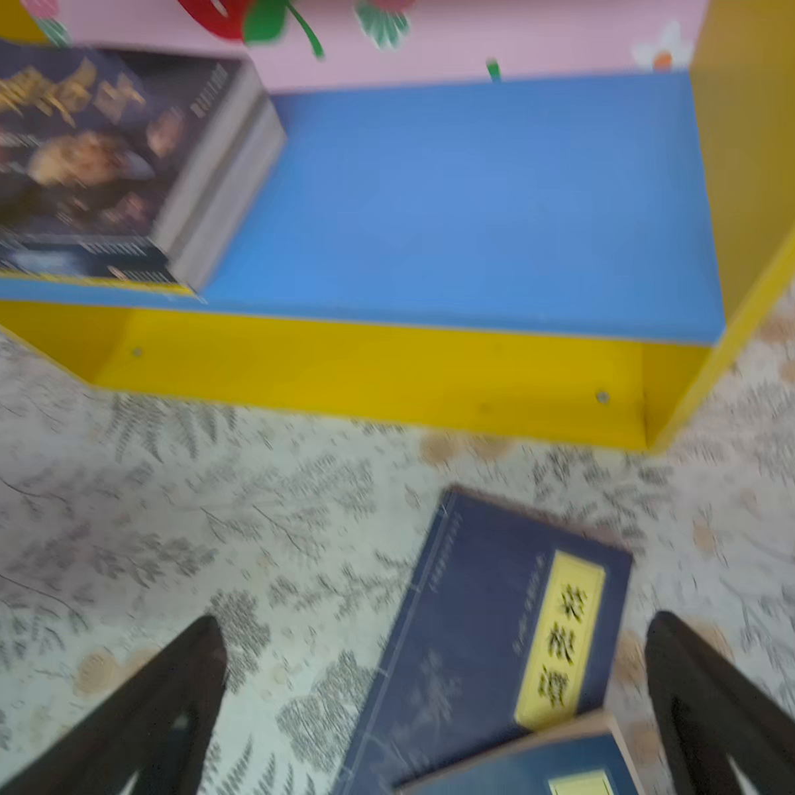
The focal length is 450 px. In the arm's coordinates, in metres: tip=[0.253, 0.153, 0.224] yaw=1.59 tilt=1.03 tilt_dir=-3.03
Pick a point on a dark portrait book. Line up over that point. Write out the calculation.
Dark portrait book: pixel (96, 161)
Spot straight below the gripper: (485, 669)
Gap right in the image ≈ -0.206 m
Gap up in the image ≈ 0.244 m
Image right, in the arm's axes = (cos(yaw), sin(yaw)) = (cos(1.59), sin(1.59)) = (-0.019, 1.000)
Image up, in the arm's axes = (-sin(yaw), cos(yaw)) = (-1.000, -0.019)
Move = gap right × image right + gap up × image up = -0.206 × (-0.019, 1.000) + 0.244 × (-1.000, -0.019) = (-0.240, -0.211) m
Goal = tip + move = (0.253, 0.153) + (-0.240, -0.211) = (0.013, -0.058) m
Distance to move = √((-0.240)² + (-0.211)²) = 0.320 m
Lined up before the move (within 0.02 m)? 0.320 ≥ 0.02, so no
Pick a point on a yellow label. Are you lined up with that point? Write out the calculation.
Yellow label: pixel (573, 589)
Spot straight below the gripper: (485, 669)
Gap right in the image ≈ 0.057 m
Gap up in the image ≈ 0.039 m
Image right, in the arm's axes = (cos(yaw), sin(yaw)) = (cos(1.59), sin(1.59)) = (-0.019, 1.000)
Image up, in the arm's axes = (-sin(yaw), cos(yaw)) = (-1.000, -0.019)
Move = gap right × image right + gap up × image up = 0.057 × (-0.019, 1.000) + 0.039 × (-1.000, -0.019) = (-0.040, 0.056) m
Goal = tip + move = (0.253, 0.153) + (-0.040, 0.056) = (0.213, 0.209) m
Distance to move = √((-0.040)² + 0.056²) = 0.069 m
Lined up (within 0.02 m)? 0.069 ≥ 0.02, so no
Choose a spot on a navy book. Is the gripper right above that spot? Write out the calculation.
Navy book: pixel (573, 760)
Spot straight below the gripper: (485, 669)
Gap right in the image ≈ 0.042 m
Gap up in the image ≈ -0.038 m
Image right, in the arm's axes = (cos(yaw), sin(yaw)) = (cos(1.59), sin(1.59)) = (-0.019, 1.000)
Image up, in the arm's axes = (-sin(yaw), cos(yaw)) = (-1.000, -0.019)
Move = gap right × image right + gap up × image up = 0.042 × (-0.019, 1.000) + (-0.038) × (-1.000, -0.019) = (0.037, 0.043) m
Goal = tip + move = (0.253, 0.153) + (0.037, 0.043) = (0.290, 0.196) m
Distance to move = √(0.037² + 0.043²) = 0.057 m
Lined up (within 0.02 m)? 0.057 ≥ 0.02, so no
